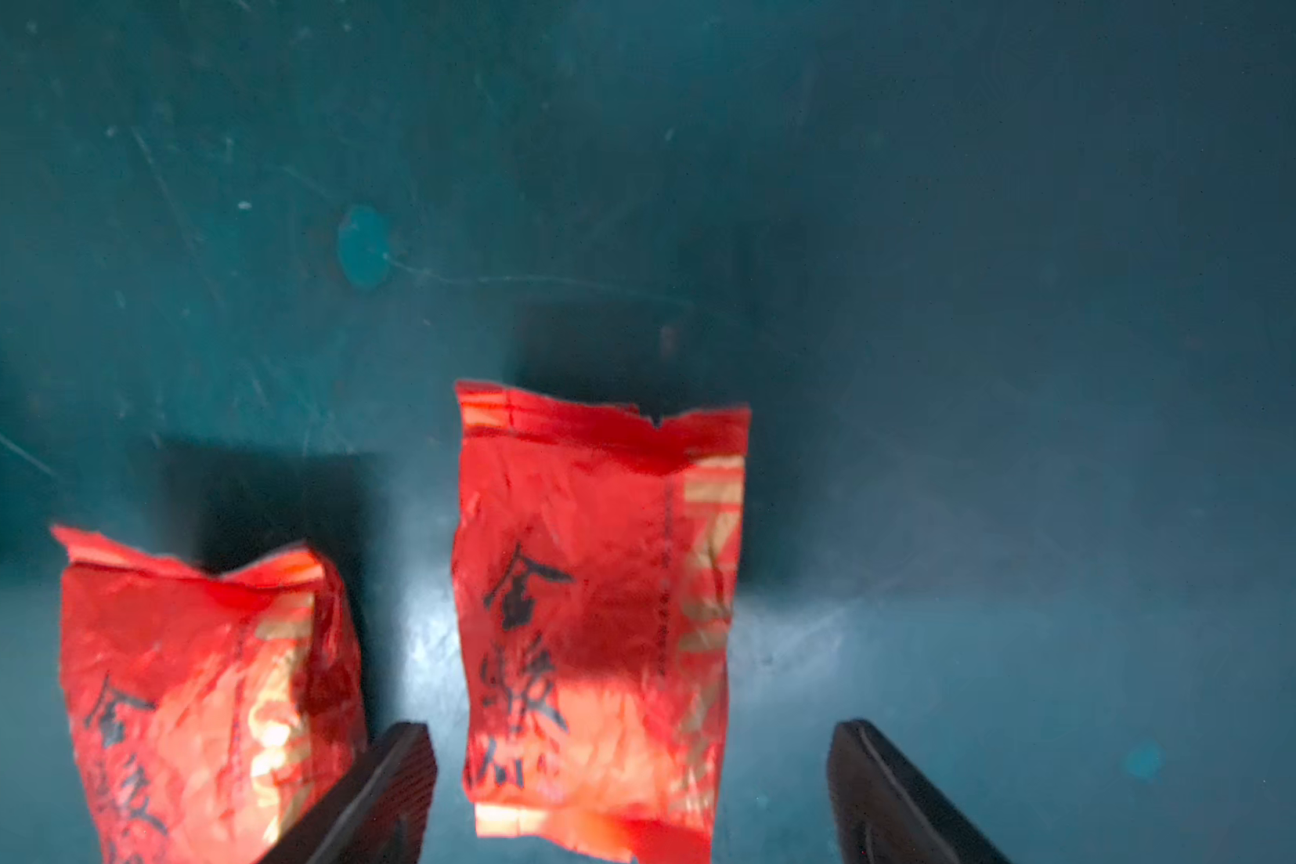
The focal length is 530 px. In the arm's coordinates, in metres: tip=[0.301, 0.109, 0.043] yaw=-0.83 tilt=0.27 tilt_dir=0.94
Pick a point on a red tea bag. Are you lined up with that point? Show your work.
Red tea bag: at (594, 562)
Where the gripper would land: (621, 757)
Gap right in the image: about -0.004 m
Gap up in the image: about 0.034 m
Image right, in the arm's axes = (cos(yaw), sin(yaw)) = (cos(-0.83), sin(-0.83)) = (0.675, -0.738)
Image up, in the arm's axes = (-sin(yaw), cos(yaw)) = (0.738, 0.675)
Move = gap right * image right + gap up * image up = -0.004 * (0.675, -0.738) + 0.034 * (0.738, 0.675) = (0.022, 0.026) m
Target = tip + move = (0.301, 0.109) + (0.022, 0.026) = (0.323, 0.135) m
Length of the move = sqrt(0.022^2 + 0.026^2) = 0.034 m
Lined up (within 0.02 m)? 0.034 >= 0.02, so no
